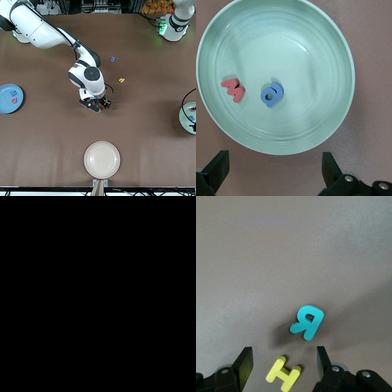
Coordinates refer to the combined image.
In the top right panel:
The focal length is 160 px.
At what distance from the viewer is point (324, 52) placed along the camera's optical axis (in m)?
0.191

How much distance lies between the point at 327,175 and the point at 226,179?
24.0 cm

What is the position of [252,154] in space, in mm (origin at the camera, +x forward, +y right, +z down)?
(263, -71, 95)

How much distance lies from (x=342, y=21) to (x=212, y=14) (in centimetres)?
16.6

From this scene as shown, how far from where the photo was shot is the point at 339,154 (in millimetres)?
237

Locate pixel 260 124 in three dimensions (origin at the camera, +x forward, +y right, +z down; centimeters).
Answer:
(23.5, -5.1, 4.0)

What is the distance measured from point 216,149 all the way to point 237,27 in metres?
0.206

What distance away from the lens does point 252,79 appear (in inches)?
8.57

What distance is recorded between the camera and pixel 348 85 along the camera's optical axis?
7.15 inches

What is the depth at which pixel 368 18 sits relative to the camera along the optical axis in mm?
180

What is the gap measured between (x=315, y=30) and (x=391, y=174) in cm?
22.8

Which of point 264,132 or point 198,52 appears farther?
point 264,132

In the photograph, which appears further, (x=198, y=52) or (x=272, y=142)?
(x=272, y=142)

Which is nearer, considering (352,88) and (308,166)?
(352,88)

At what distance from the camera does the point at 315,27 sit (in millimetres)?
181

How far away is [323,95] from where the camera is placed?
0.683 ft

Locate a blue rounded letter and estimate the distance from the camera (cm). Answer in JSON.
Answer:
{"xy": [271, 94], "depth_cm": 21.6}

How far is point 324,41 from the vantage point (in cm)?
18.6
